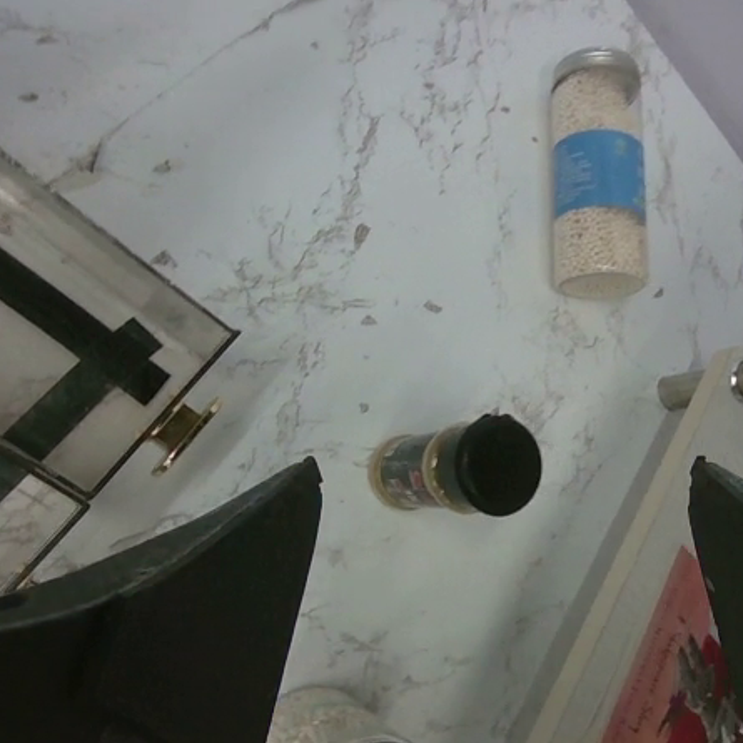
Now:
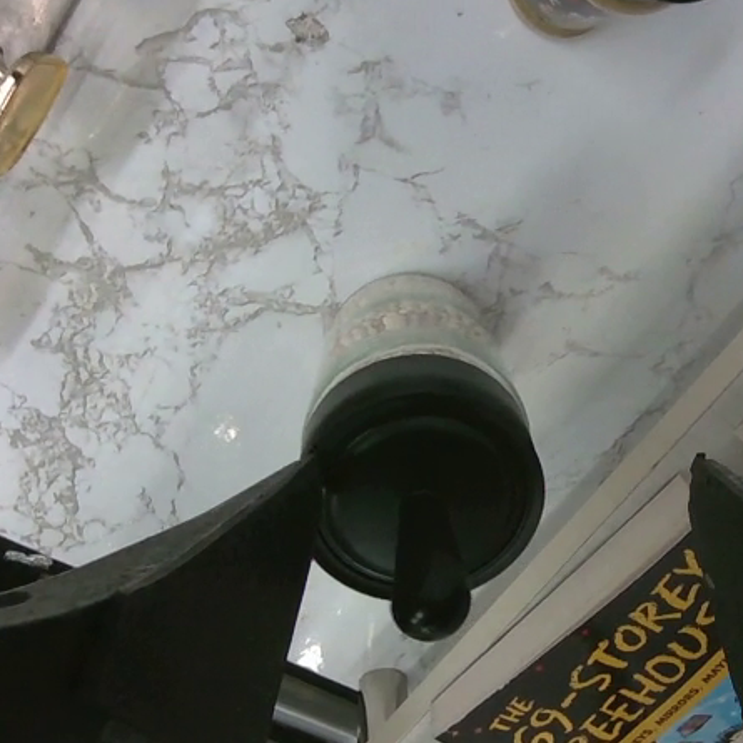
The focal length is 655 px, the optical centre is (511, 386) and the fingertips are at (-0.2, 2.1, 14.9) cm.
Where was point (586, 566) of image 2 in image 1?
out of view
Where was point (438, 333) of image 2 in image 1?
[346, 733]
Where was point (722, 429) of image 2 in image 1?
out of view
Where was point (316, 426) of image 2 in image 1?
out of view
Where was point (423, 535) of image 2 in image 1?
out of view
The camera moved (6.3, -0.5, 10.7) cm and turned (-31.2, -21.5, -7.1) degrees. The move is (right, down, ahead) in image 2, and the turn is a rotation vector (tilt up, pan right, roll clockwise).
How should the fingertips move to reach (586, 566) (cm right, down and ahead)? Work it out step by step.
In image 1: out of view, so can't triangulate
Depth ≈ 23.1 cm
Right of the camera = (x − centre x) × depth ÷ focal length = (586 − 511) × 23.1 ÷ 655 = 2.6 cm
Down from the camera = (y − centre y) × depth ÷ focal length = (566 − 386) × 23.1 ÷ 655 = 6.3 cm
From the fingertips = (right, down, depth) − fingertips = (2.6, 6.3, 23.1) − (-0.2, 2.1, 14.9) = (2.8, 4.2, 8.2) cm
Would the fingertips close on that exact spot? no
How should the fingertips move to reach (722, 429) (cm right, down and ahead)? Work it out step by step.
In image 1: out of view, so can't triangulate
Depth ≈ 22.0 cm
Right of the camera = (x − centre x) × depth ÷ focal length = (722 − 511) × 22.0 ÷ 655 = 7.1 cm
Down from the camera = (y − centre y) × depth ÷ focal length = (429 − 386) × 22.0 ÷ 655 = 1.4 cm
From the fingertips = (right, down, depth) − fingertips = (7.1, 1.4, 22.0) − (-0.2, 2.1, 14.9) = (7.3, -0.7, 7.1) cm
Would the fingertips close on that exact spot? no
